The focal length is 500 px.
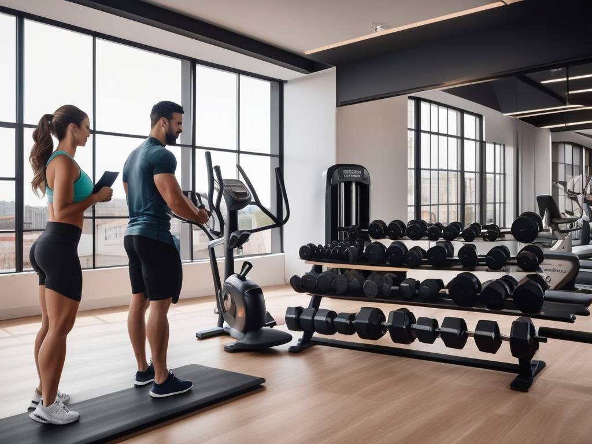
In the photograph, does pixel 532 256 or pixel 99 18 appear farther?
pixel 99 18

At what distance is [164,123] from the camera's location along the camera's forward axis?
8.18 feet

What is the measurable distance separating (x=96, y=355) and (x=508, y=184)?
13.7 feet

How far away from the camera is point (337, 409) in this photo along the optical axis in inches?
91.9

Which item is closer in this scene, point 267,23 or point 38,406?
point 38,406

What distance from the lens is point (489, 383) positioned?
8.88 feet

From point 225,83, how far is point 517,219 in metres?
4.55

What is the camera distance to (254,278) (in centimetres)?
638

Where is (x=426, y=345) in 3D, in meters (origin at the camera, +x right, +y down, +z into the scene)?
(0.92, 0.87, 3.51)

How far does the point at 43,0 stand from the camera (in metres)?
4.20

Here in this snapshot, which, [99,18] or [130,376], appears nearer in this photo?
[130,376]

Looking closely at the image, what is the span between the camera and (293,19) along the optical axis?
4.96m

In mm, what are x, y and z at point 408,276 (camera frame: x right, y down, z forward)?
(1392, 676, 6176)

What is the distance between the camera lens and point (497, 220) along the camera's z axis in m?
5.14

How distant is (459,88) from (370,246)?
9.11 feet

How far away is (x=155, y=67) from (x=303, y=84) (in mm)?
1995

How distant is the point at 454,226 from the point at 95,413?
2.23m

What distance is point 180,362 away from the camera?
312 cm

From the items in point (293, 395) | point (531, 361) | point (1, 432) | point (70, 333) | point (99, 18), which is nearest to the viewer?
point (1, 432)

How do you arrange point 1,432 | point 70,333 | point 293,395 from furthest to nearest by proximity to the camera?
point 70,333 > point 293,395 > point 1,432

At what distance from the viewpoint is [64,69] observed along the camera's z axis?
485 cm

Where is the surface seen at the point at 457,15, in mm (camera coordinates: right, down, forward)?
(1487, -1909, 4609)

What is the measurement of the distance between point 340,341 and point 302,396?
3.09 ft
